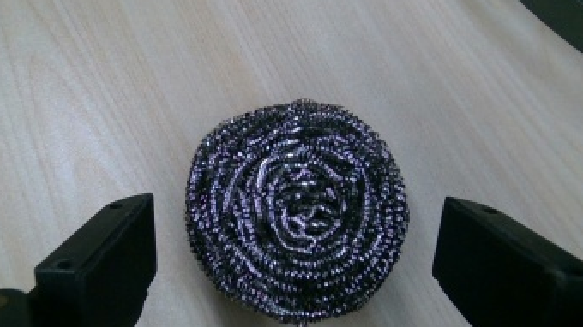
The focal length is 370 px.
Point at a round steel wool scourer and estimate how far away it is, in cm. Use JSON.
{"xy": [297, 204], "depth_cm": 9.1}
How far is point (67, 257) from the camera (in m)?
0.064
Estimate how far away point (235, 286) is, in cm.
9.3
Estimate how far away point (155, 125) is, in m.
0.134
